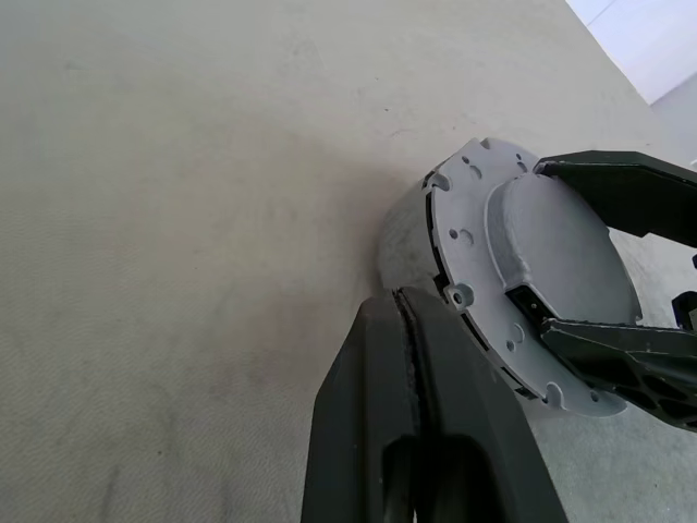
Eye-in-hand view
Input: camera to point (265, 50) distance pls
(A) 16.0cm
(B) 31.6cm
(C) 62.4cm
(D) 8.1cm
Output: A
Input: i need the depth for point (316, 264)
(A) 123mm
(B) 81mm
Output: A
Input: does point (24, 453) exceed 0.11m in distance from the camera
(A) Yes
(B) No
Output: B
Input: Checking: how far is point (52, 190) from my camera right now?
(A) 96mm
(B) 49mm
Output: A
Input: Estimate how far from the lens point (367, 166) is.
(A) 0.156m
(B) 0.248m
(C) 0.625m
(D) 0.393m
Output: A
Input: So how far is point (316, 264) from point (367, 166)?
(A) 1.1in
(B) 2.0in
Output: B
